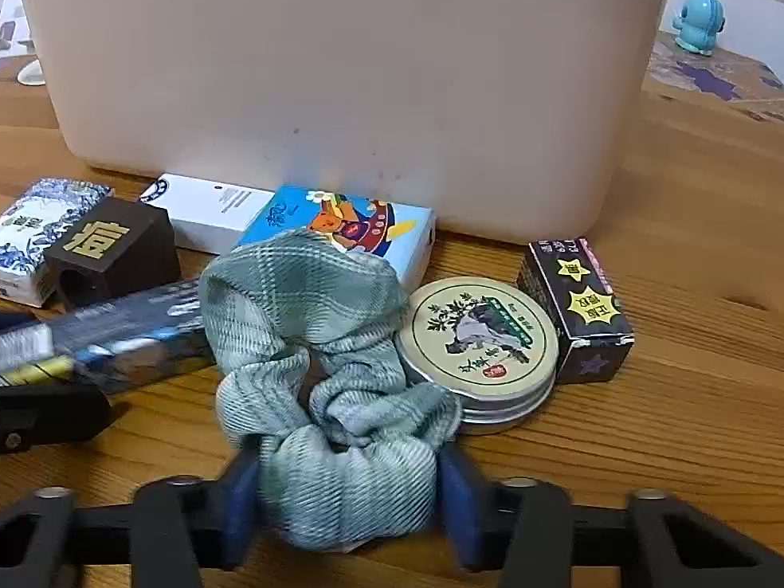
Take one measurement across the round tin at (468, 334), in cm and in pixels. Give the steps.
Physical size ≈ 5.5 cm
Edges: (419, 287), (542, 404)
Apparent size = √((542 - 419)² + (404 - 287)²) = 170 px
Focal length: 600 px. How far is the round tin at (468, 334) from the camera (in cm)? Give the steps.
Depth = focal length · physical size / apparent size = 600 · 5.5 / 170 = 19.4 cm
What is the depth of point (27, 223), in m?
0.225
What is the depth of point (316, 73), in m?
0.199
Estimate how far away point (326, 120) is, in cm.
21.4
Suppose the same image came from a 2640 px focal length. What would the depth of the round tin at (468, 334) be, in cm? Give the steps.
Depth = focal length · physical size / apparent size = 2640 · 5.5 / 170 = 85.4 cm
